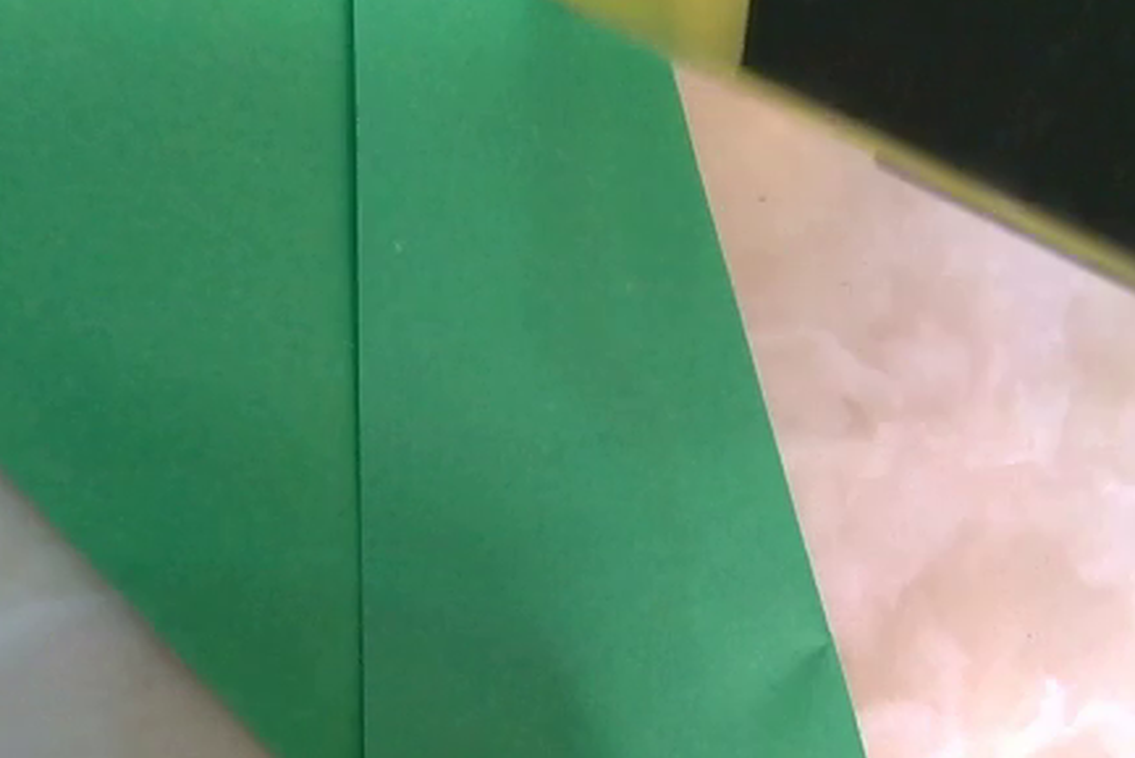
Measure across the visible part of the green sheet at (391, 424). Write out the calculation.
Actual size: about 6.0 cm
Endpoints: (55, 521), (738, 326)
Apparent size = sqrt((738 - 55)^2 + (521 - 326)^2) = 710 px
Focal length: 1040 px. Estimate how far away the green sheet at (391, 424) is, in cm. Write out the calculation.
Distance from the camera = focal length * actual size / apparent size = 1040 * 6.0 / 710 = 8.8 cm
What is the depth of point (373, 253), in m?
0.079
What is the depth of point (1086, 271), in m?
0.131
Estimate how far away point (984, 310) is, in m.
0.120
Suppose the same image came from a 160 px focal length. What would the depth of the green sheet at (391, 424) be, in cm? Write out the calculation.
Distance from the camera = focal length * actual size / apparent size = 160 * 6.0 / 710 = 1.4 cm
